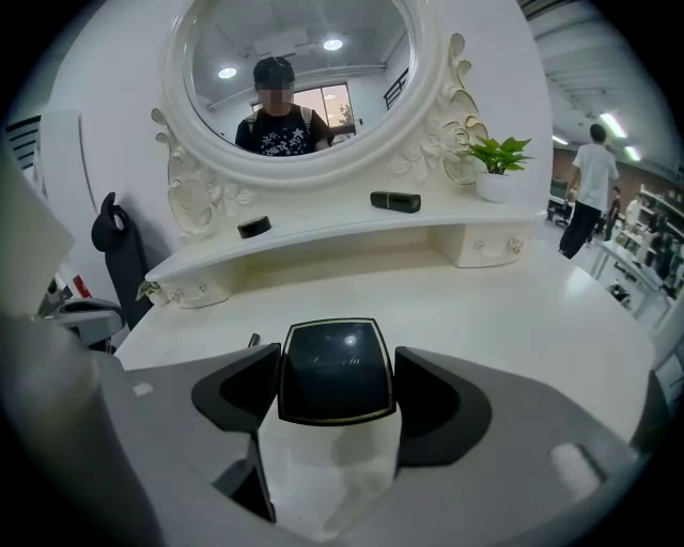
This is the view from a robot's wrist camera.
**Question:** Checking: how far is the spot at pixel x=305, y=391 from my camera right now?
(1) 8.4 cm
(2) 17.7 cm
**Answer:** 1

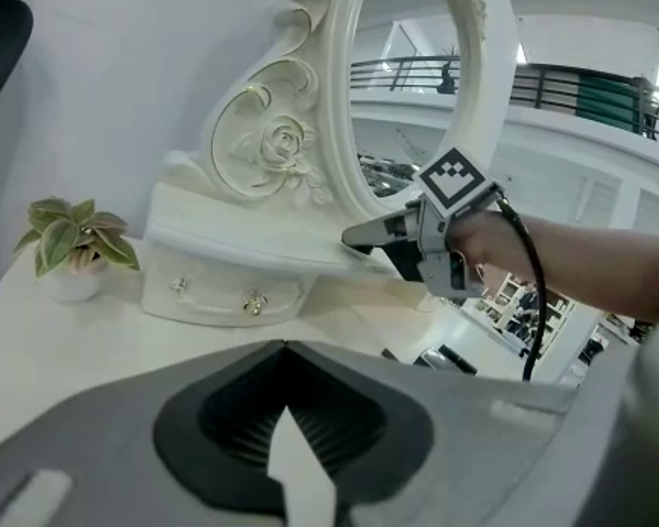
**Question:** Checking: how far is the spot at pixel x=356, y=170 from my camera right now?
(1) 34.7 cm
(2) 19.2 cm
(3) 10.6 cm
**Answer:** 1

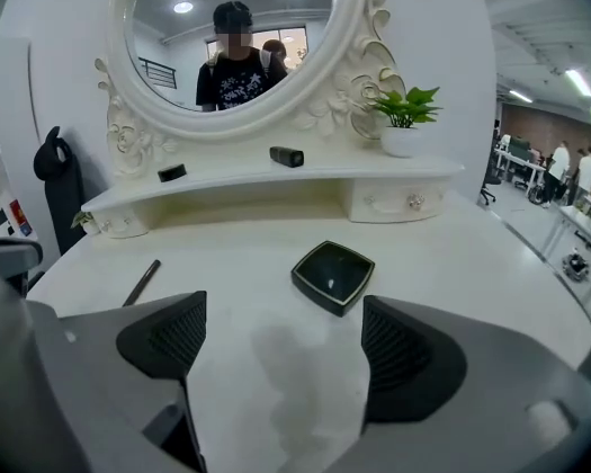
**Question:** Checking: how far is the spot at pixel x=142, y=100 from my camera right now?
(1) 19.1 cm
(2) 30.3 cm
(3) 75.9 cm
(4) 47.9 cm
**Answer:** 1

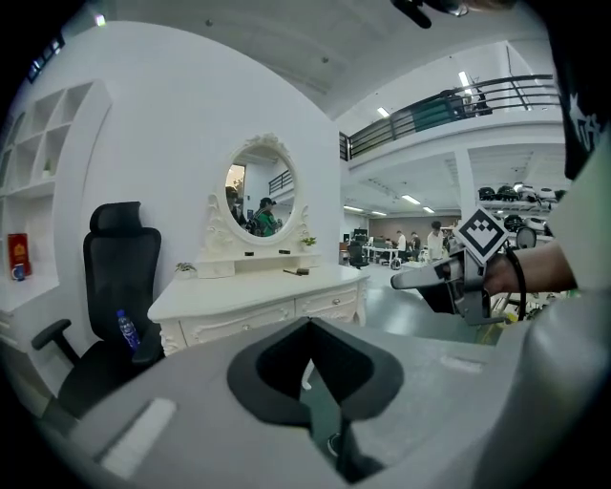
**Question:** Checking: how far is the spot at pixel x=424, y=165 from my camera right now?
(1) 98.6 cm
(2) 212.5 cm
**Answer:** 2

